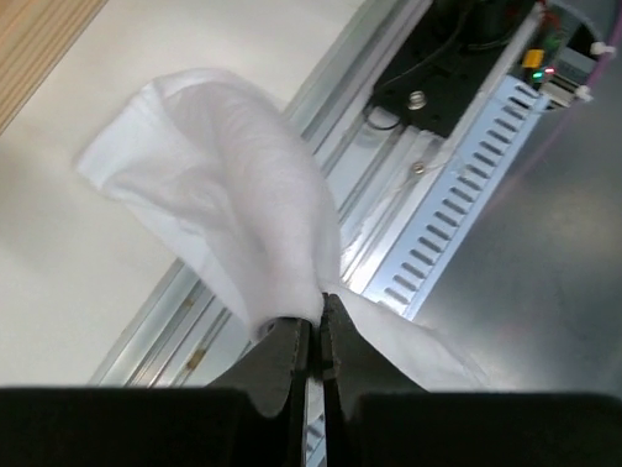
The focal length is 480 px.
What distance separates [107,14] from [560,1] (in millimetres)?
371

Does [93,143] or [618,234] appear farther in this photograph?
[93,143]

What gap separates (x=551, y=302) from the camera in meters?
0.325

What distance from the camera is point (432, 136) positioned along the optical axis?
1.179ft

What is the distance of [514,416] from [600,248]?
35.2 cm

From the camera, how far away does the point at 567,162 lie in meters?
0.346

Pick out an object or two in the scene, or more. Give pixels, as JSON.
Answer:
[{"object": "cloth", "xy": [226, 193]}]

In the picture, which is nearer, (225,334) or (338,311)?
(338,311)

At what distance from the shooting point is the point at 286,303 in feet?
0.434

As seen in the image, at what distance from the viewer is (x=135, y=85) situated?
399 millimetres

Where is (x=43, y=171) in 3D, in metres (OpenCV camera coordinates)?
(-0.214, -0.050, 0.391)

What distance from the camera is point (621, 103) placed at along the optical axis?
0.351 m

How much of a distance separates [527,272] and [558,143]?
0.328ft

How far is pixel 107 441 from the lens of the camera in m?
0.032

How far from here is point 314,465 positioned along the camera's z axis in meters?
0.111

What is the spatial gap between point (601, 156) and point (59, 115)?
424mm

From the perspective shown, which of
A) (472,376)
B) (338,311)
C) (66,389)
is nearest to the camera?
(66,389)

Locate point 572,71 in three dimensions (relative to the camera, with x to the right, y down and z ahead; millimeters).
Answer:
(197, -122, 357)
